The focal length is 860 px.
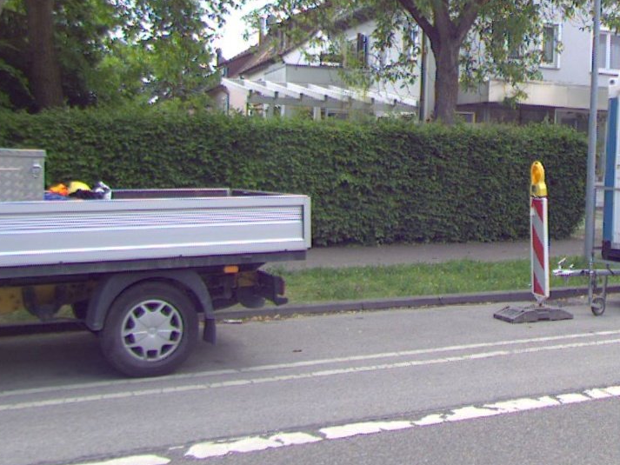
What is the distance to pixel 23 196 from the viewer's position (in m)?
6.30

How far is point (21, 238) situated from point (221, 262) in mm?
1419

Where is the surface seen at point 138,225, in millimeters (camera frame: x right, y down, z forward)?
(-1203, -58, 6442)

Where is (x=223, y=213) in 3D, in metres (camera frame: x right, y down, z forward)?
(-0.64, -0.15, 6.66)

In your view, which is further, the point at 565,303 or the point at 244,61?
the point at 244,61

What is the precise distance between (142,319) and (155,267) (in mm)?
374

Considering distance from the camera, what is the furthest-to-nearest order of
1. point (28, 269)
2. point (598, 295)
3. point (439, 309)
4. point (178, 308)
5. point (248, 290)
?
point (598, 295) > point (439, 309) > point (248, 290) > point (178, 308) > point (28, 269)

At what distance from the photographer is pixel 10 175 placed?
247 inches

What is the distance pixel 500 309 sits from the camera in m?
8.95

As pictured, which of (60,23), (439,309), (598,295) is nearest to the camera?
(439,309)

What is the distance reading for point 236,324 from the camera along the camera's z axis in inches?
332

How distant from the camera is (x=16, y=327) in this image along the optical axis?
8276mm

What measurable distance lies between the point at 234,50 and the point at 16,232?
56.9 m

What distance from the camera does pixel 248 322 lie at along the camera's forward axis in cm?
855

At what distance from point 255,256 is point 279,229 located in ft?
0.93

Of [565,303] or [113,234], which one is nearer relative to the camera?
[113,234]

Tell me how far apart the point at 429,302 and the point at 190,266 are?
11.2 ft

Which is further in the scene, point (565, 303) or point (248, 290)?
point (565, 303)

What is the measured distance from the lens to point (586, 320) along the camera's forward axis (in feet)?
28.2

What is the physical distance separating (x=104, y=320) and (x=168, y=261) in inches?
23.0

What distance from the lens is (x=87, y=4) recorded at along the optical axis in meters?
20.6

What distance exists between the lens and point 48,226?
6.19 metres

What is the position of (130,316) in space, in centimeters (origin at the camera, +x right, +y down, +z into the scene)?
(-128, 58, 658)
